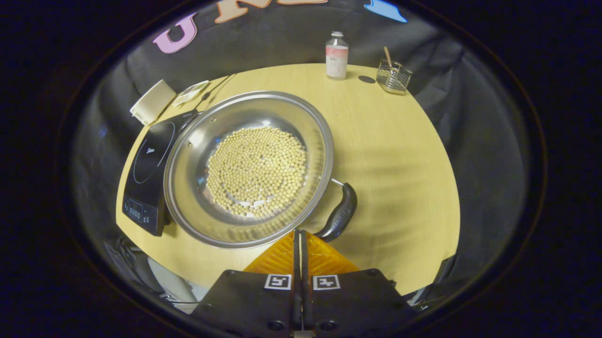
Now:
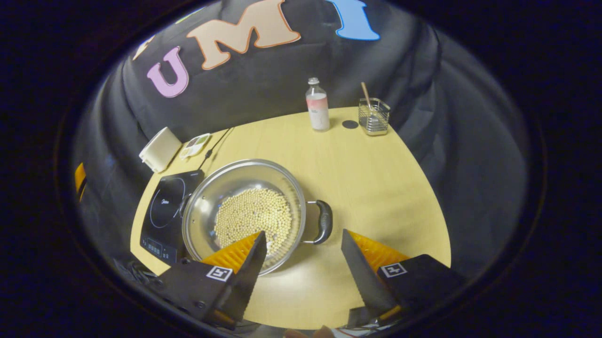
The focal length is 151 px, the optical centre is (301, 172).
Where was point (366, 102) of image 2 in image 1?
[387, 63]
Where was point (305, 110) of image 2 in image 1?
[322, 59]
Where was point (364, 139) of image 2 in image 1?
[382, 94]
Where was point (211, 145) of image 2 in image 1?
[209, 89]
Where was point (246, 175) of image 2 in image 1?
[253, 109]
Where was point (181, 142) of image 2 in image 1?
[176, 93]
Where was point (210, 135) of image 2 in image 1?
[209, 82]
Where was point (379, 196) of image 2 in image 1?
[399, 148]
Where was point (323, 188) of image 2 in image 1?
[340, 130]
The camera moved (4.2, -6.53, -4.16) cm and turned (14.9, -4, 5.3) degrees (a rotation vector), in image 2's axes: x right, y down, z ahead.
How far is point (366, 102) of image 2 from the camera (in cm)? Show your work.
In image 1: (387, 63)
Lens distortion: too large to triangulate
Depth: about 39.4 cm
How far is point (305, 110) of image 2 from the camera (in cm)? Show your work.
In image 1: (322, 59)
Lens distortion: too large to triangulate
Depth: about 56.4 cm
